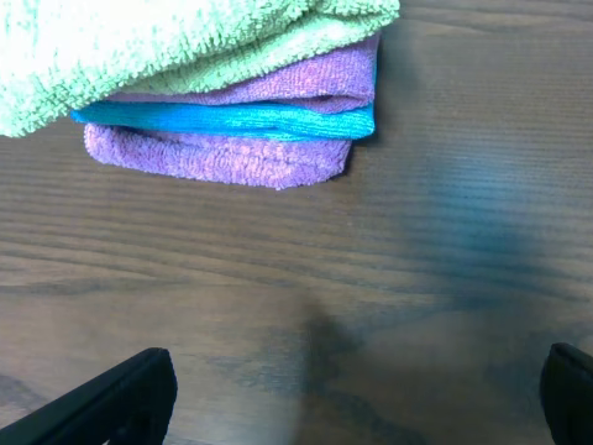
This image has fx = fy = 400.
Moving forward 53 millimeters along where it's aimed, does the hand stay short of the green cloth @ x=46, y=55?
yes
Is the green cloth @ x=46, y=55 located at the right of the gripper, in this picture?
no
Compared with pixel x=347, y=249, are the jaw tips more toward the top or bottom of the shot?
bottom
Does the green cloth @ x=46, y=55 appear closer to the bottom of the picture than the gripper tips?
no
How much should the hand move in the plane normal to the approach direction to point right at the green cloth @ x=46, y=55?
104 millimeters left / 64 millimeters up
